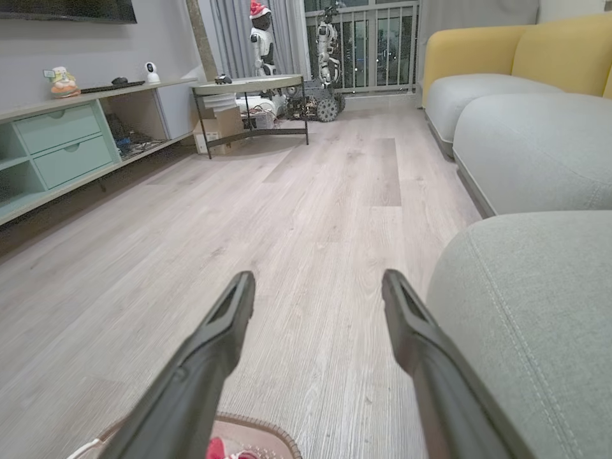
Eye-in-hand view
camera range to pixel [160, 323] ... 88 cm
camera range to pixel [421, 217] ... 124 cm
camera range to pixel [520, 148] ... 86 cm
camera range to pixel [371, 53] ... 366 cm
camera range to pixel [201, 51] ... 278 cm
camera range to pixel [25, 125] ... 131 cm
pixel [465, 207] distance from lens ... 128 cm
